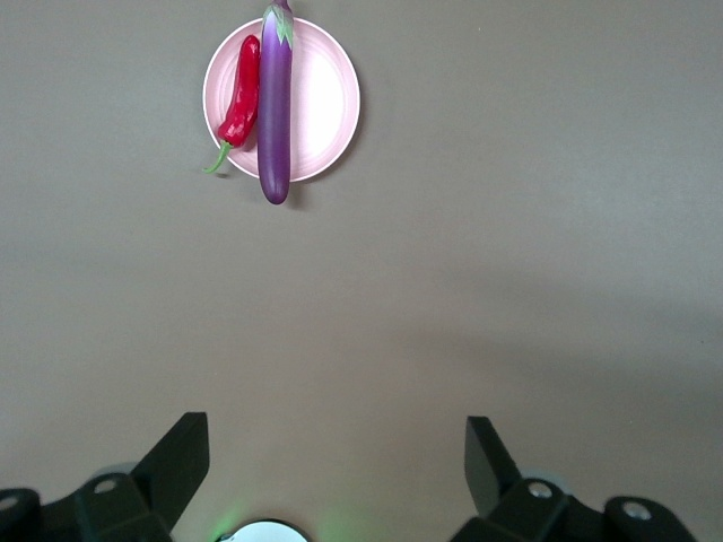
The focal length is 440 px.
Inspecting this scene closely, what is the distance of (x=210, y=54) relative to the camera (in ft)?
1.843

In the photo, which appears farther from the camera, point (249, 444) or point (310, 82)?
point (249, 444)

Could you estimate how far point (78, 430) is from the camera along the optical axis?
66.7 centimetres

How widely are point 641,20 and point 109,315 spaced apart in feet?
2.643

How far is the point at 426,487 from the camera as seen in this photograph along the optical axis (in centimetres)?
65.5

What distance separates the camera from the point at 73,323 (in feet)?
2.088

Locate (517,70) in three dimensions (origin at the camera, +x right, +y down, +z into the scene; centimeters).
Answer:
(19.2, -25.8, 54.6)

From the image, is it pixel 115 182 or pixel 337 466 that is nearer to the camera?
pixel 115 182

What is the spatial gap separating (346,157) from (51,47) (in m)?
0.411

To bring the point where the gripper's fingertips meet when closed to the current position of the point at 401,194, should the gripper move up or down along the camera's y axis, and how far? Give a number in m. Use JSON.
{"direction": "up", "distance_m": 0.170}

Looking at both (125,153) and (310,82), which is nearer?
(310,82)

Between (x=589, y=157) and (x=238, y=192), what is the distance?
0.462 m

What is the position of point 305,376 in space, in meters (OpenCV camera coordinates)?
(-0.086, 0.146, 0.634)

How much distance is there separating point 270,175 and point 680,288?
1.835 ft

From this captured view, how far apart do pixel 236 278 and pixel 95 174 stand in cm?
23.9

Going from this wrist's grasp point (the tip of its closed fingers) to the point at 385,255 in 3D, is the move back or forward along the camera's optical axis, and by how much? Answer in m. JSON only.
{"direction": "forward", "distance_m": 0.432}

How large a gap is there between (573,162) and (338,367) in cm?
42.0

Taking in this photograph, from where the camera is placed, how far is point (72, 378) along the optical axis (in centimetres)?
65.2

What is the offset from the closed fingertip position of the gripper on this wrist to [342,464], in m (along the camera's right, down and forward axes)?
(-0.023, 0.222, 0.492)

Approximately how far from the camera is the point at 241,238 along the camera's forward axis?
60.2 cm

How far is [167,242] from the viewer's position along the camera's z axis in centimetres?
60.8

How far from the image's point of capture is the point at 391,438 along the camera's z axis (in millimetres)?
644

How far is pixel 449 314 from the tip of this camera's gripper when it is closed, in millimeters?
461

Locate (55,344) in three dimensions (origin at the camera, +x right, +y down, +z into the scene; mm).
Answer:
(-459, 103, 644)

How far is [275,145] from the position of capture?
1.718 ft
